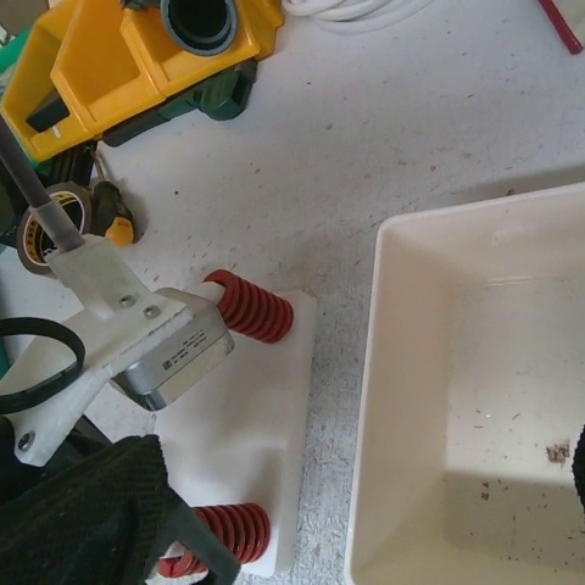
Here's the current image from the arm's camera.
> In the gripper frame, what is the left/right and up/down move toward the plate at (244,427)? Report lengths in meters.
The sideways and vertical offset from the gripper's axis to the plate at (244,427) is 0.072 m to the left and 0.132 m down.
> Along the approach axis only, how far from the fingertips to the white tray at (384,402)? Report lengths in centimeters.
The white tray at (384,402) is 8.1 cm ahead.
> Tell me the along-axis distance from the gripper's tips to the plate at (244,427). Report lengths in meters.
0.149 m along the approach axis.
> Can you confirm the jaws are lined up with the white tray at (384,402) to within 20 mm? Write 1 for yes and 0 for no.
0
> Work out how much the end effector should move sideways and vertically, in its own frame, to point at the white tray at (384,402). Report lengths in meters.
Move 0.009 m to the right and 0.055 m down.
